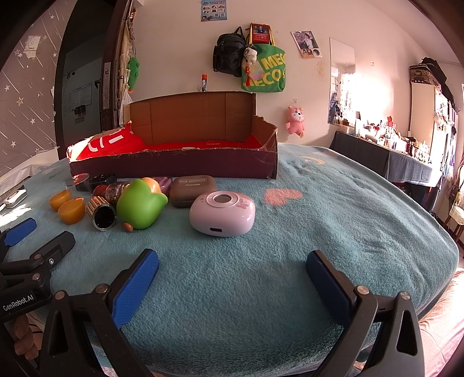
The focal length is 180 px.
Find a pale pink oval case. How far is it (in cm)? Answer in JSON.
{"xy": [221, 214], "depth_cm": 12.4}
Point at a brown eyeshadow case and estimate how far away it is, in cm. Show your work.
Location: (186, 189)
Edges: (170, 192), (217, 189)
Apparent span = sqrt((217 - 170)^2 + (192 - 189)^2) = 47 px
Real span ≈ 4.6 cm
Depth = focal length * real span / apparent span = 180 * 4.6 / 47 = 17.6 cm
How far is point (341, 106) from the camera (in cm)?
119.0
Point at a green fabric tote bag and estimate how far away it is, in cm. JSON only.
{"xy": [268, 71], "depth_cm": 95.0}
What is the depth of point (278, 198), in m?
0.189
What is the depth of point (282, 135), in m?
1.320
